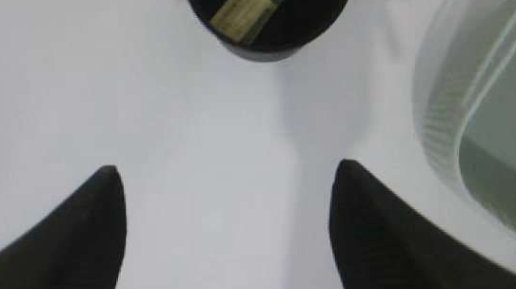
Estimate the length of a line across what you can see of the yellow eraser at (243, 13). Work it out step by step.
Physical span ≈ 2.5 cm
Edges: (227, 0), (261, 28)
Apparent span = √((261 − 227)² + (28 − 0)²) = 44 px
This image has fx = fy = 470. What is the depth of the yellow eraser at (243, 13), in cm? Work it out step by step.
Depth = focal length × physical span ÷ apparent span = 470 × 2.5 ÷ 44 = 26.7 cm
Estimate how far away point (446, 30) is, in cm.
31.1
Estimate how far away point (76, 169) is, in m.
0.326
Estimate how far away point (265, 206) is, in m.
0.321
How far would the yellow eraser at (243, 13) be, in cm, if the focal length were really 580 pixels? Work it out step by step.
Depth = focal length × physical span ÷ apparent span = 580 × 2.5 ÷ 44 = 33.0 cm
